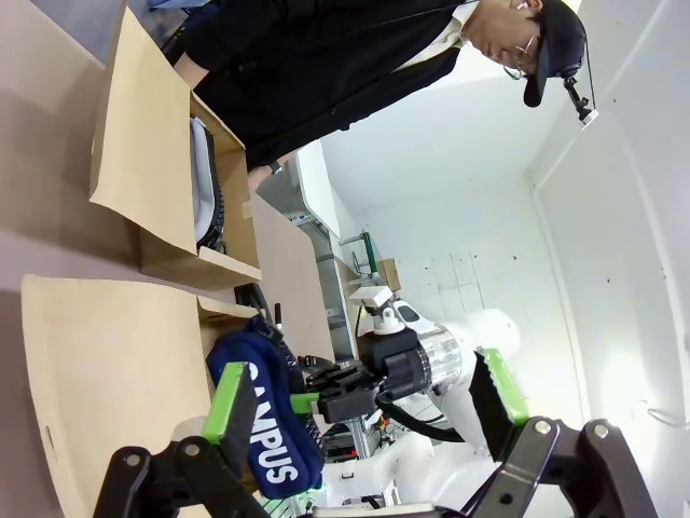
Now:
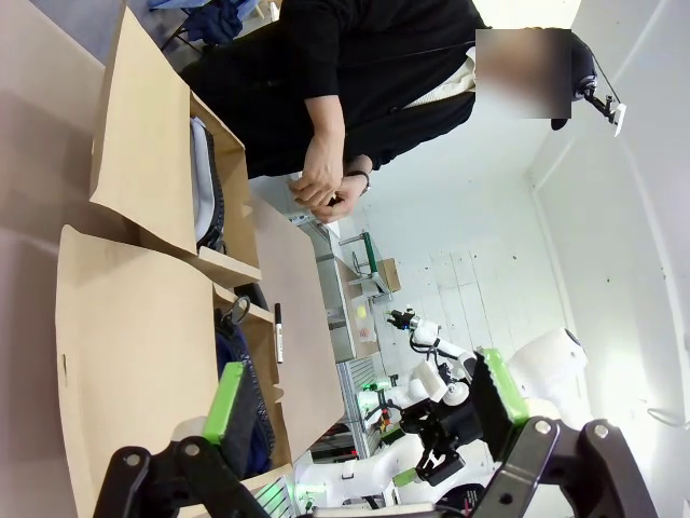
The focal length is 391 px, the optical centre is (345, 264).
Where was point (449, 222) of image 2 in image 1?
[449, 222]
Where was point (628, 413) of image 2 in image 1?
[628, 414]
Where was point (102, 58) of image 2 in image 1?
[102, 57]
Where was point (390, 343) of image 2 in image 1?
hidden
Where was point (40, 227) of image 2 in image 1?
[38, 228]
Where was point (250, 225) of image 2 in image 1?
[250, 225]
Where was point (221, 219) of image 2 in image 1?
[221, 219]
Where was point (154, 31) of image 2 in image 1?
[154, 31]
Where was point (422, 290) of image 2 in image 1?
[422, 290]
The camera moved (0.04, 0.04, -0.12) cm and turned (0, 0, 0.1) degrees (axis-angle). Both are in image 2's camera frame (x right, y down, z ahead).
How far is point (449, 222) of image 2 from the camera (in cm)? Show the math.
In image 1: (449, 222)
Lens distortion: small
Without the rotation = (449, 222) rotated by (0, 0, -0.1) degrees = (449, 222)
Disparity in x = 449 − 449 = 0 px, too small to triangulate
Estimated depth ≈ 338.9 cm
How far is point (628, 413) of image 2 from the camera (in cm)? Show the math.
In image 1: (628, 414)
Lens distortion: too large to triangulate
Estimated depth ≈ 206.3 cm
